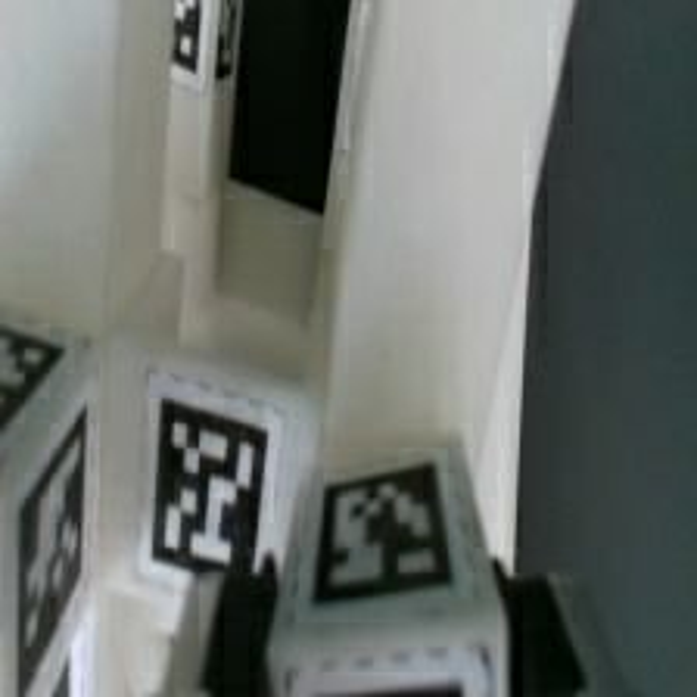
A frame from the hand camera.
[INFO] line length the spot at pixel [197, 216] to the spot at pixel [673, 639] (metres): 0.23
[INFO] the spot at pixel [23, 350] camera depth (metres): 0.09
[INFO] viewer distance to the spot at pixel [396, 521] (metres): 0.07
[INFO] distance from camera to the spot at pixel [197, 216] (metres): 0.16
[INFO] foreground pick, the spot at pixel [673, 639] vs the spot at pixel [194, 126]: spot at pixel [194, 126]
[INFO] depth gap the spot at pixel [586, 421] vs the spot at pixel [409, 533] (metres): 0.13
